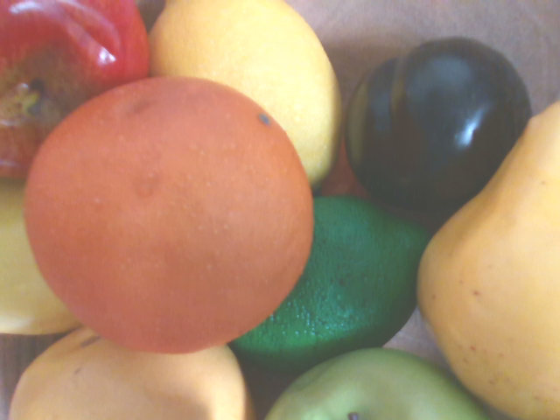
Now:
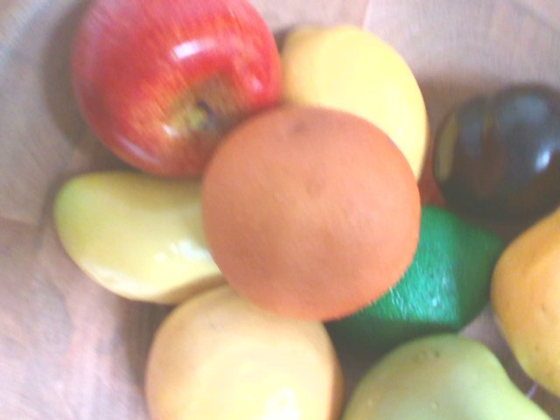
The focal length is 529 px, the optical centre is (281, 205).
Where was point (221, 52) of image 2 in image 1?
[47, 16]
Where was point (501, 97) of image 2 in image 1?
[415, 58]
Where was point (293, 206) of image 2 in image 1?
[119, 212]
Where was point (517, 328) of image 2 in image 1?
[440, 341]
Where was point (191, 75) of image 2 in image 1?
[10, 49]
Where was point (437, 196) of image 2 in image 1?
[356, 181]
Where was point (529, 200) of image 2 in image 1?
[453, 182]
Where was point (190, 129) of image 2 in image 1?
[22, 117]
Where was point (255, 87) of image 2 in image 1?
[103, 59]
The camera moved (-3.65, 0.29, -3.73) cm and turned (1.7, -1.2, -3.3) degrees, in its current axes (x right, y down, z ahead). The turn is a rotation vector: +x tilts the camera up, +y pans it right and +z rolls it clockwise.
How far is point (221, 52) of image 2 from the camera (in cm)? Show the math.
Match in image 1: (47, 16)
Lens distortion: small
Without the rotation = (47, 16) rotated by (-1.7, 1.2, 3.3) degrees = (73, 23)
Shift in x = 73 - 221 = -148 px
Pixels from centre = 73 - 281 = -208 px
Depth = (focal length * move right - pixels from centre * move ahead) / shift = (529 * (-3.65) - (-208) * (-3.73)) / (-148) = (-1930.85 - 775.84) / (-148) = -2706.69 / (-148) = 18.3 cm
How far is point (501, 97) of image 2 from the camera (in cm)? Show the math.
Match in image 1: (415, 58)
Lens distortion: small
Without the rotation = (415, 58) rotated by (-1.7, 1.2, 3.3) degrees = (434, 82)
Shift in x = 434 - 501 = -67 px
Pixels from centre = 434 - 281 = 153 px
Depth = (focal length * move right - pixels from centre * move ahead) / shift = (529 * (-3.65) - 153 * (-3.73)) / (-67) = (-1930.85 - (-570.69)) / (-67) = -1360.16 / (-67) = 20.3 cm
